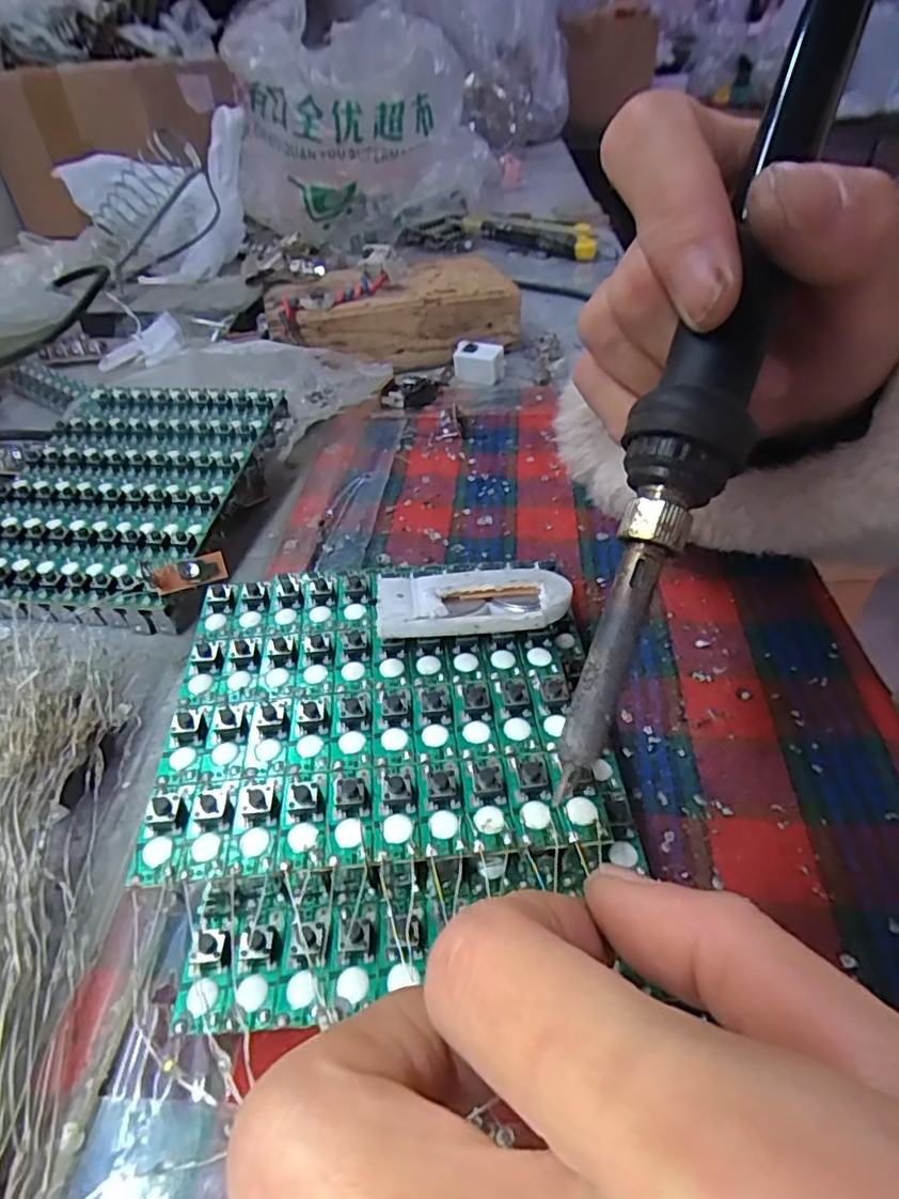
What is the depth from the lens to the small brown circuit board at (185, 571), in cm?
21.2
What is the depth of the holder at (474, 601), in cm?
17.1
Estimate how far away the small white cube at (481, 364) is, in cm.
36.8
